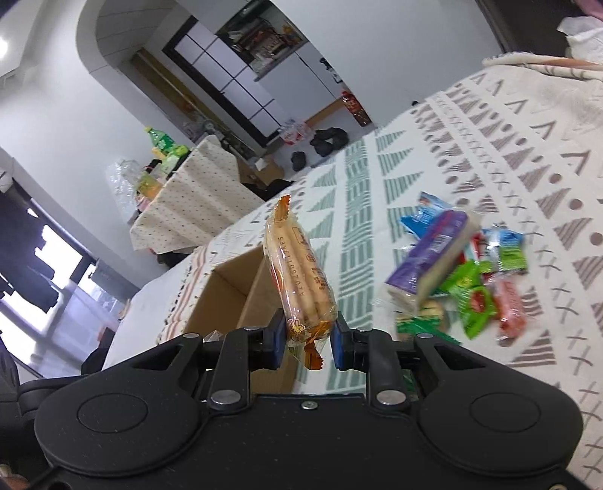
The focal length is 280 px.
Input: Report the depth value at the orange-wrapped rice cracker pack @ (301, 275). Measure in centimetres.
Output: 12.7 cm
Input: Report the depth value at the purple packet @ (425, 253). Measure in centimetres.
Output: 24.6 cm
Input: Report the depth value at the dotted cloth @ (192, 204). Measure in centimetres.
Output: 98.6 cm
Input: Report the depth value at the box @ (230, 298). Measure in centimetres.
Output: 44.9 cm
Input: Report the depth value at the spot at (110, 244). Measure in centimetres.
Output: 151.6 cm
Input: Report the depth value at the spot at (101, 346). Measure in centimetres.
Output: 207.1 cm
